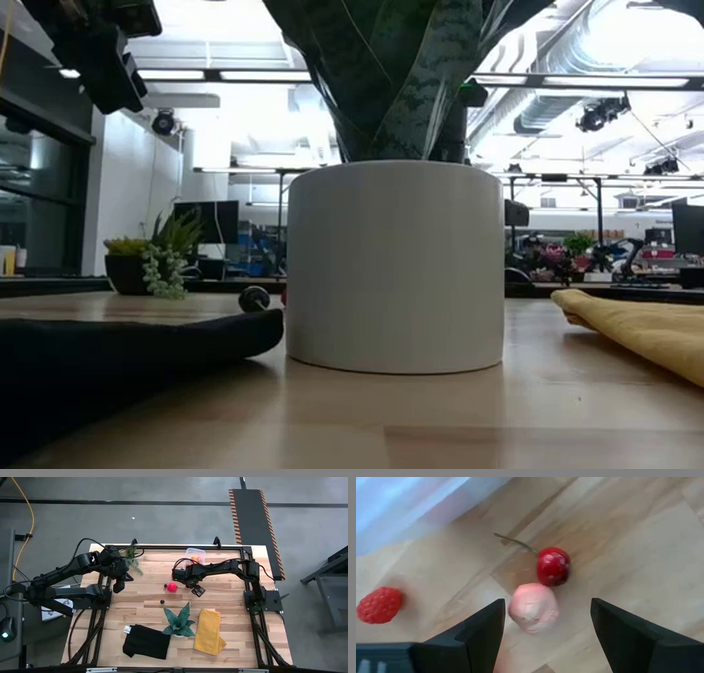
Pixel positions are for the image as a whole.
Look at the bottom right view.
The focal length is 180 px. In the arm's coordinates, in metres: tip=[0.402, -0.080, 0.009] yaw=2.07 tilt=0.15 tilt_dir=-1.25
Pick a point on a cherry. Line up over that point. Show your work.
Cherry: pixel (552, 567)
Spot straight below the gripper: (550, 605)
Gap right in the picture ≈ 0.000 m
Gap up in the picture ≈ 0.026 m
Picture right, in the arm's axes = (cos(yaw), sin(yaw)) = (cos(2.07), sin(2.07)) = (-0.479, 0.878)
Picture up, in the arm's axes = (-sin(yaw), cos(yaw)) = (-0.878, -0.479)
Move = gap right * picture right + gap up * picture up = 0.000 * (-0.479, 0.878) + 0.026 * (-0.878, -0.479) = (-0.023, -0.012) m
Target = tip + move = (0.402, -0.080) + (-0.023, -0.012) = (0.379, -0.092) m
Distance to move = sqrt((-0.023)^2 + (-0.012)^2) = 0.026 m
Lined up before the move (within 0.02 m)? 0.026 >= 0.02, so no
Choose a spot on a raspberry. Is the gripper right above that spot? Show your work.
Raspberry: pixel (379, 605)
Spot straight below the gripper: (550, 605)
Gap right in the picture ≈ -0.116 m
Gap up in the picture ≈ -0.006 m
Picture right, in the arm's axes = (cos(yaw), sin(yaw)) = (cos(2.07), sin(2.07)) = (-0.479, 0.878)
Picture up, in the arm's axes = (-sin(yaw), cos(yaw)) = (-0.878, -0.479)
Move = gap right * picture right + gap up * picture up = -0.116 * (-0.479, 0.878) + (-0.006) * (-0.878, -0.479) = (0.061, -0.099) m
Target = tip + move = (0.402, -0.080) + (0.061, -0.099) = (0.463, -0.179) m
Distance to move = sqrt(0.061^2 + (-0.099)^2) = 0.116 m
Lined up (within 0.02 m)? 0.116 >= 0.02, so no
